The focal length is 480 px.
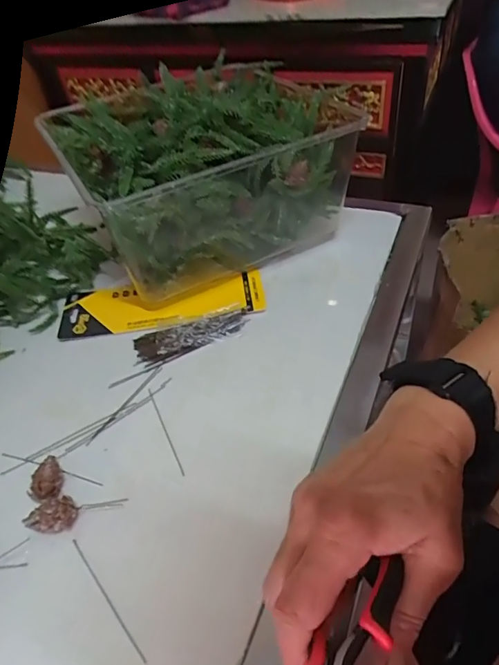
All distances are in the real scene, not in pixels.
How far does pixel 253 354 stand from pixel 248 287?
0.316ft

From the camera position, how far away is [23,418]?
43.8cm

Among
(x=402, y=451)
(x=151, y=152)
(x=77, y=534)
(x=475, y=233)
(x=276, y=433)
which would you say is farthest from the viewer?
(x=475, y=233)

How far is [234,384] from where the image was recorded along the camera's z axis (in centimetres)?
44.5

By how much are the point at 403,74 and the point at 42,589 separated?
993mm

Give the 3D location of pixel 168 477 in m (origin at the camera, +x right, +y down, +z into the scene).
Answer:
(-0.063, 0.113, 0.379)

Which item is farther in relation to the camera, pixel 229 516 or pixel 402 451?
pixel 229 516

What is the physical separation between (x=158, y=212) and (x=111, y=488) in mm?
249

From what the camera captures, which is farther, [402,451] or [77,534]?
[77,534]

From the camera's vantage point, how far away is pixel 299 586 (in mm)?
215

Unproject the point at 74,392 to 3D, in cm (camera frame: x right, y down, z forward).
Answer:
(-16.5, 5.7, 45.5)

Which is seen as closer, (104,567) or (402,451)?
(402,451)

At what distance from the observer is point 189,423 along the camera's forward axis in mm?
415

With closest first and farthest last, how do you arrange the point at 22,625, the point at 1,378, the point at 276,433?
the point at 22,625 → the point at 276,433 → the point at 1,378

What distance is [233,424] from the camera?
1.361ft

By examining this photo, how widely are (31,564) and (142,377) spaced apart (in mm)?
177

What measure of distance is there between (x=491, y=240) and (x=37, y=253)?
102.0 cm

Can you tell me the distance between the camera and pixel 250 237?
52.2 centimetres

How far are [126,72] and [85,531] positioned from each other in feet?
3.392

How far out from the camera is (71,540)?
34.9 cm

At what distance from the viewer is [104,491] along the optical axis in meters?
0.377

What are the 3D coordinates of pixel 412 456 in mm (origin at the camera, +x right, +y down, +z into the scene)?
(83, 63, 247)

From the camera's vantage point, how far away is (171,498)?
36.7cm
